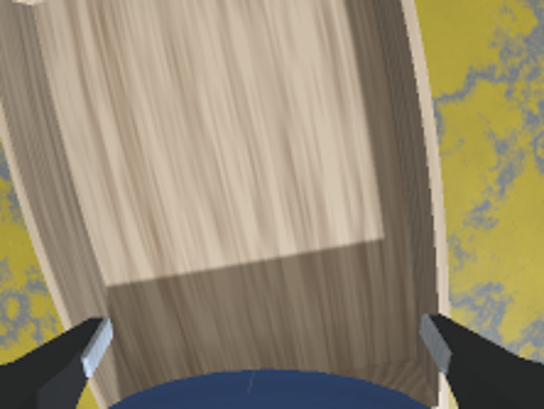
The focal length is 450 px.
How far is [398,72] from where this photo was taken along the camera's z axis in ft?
0.69

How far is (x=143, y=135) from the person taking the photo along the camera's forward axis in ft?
0.81

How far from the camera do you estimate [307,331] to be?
0.28m

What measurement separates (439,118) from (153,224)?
177mm

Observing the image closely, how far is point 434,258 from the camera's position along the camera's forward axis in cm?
20.8

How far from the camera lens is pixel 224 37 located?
0.23 m

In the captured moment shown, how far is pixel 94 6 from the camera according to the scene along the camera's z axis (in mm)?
227

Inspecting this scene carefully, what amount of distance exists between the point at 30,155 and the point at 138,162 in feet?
0.21

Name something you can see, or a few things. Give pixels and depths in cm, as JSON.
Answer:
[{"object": "bin", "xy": [229, 138], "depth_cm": 24.7}]

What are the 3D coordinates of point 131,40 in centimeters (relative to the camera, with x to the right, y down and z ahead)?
(-7.7, -9.2, 23.3)

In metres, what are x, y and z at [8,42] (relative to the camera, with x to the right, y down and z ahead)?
(-0.136, -0.087, 0.198)

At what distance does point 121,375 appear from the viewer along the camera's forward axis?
0.26 metres

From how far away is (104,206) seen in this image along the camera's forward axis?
257mm
